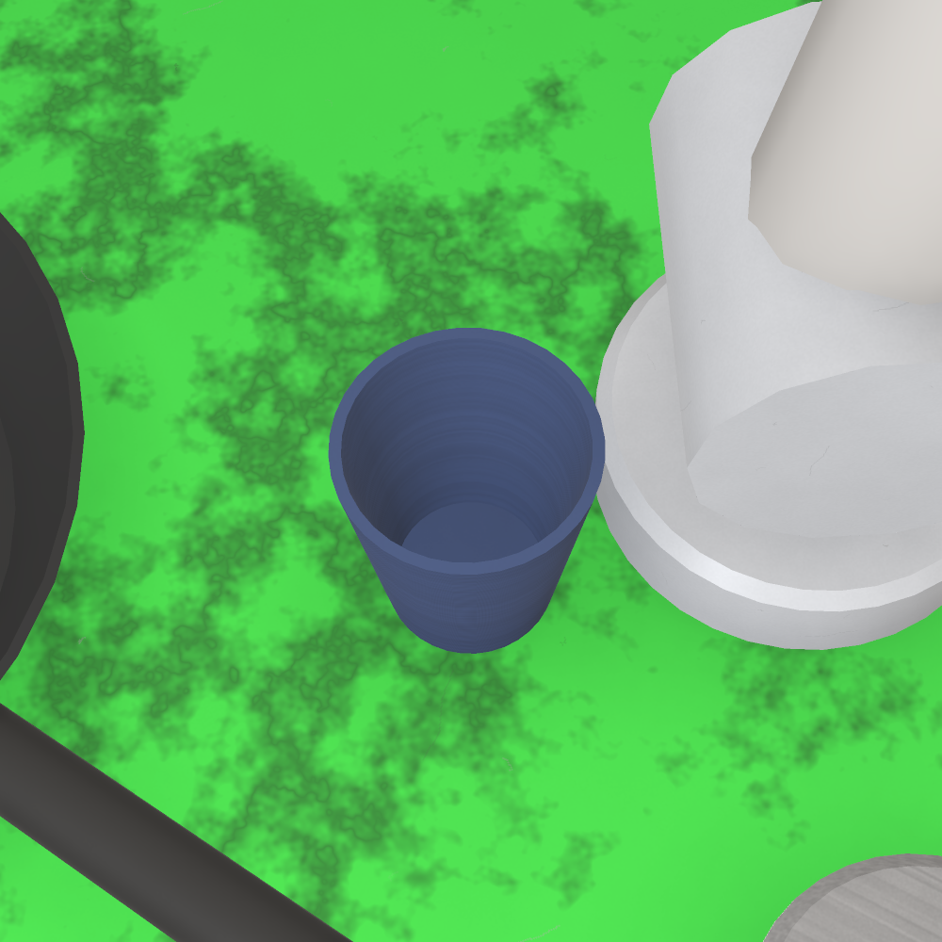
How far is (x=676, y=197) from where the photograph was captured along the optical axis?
441 millimetres

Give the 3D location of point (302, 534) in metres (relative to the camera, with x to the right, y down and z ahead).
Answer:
(-0.046, 0.018, 0.526)

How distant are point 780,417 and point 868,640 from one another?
120 mm

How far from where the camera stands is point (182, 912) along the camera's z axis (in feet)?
1.387

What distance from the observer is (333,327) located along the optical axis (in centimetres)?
55.5

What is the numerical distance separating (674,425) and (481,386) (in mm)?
55

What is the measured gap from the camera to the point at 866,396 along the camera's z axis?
0.398m

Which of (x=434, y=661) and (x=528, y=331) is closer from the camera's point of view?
(x=434, y=661)

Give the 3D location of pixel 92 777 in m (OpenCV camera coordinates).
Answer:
(-0.089, 0.072, 0.446)

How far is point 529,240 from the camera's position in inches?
22.33

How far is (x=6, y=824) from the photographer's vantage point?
0.490m

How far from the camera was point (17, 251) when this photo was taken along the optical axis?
1.688 feet

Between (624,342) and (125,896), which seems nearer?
(125,896)

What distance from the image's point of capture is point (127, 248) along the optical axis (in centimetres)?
56.8

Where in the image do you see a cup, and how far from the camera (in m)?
[467,479], 0.516 m

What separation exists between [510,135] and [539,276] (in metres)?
0.052

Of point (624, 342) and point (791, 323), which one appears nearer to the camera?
point (791, 323)

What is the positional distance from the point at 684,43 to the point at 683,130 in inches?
6.63
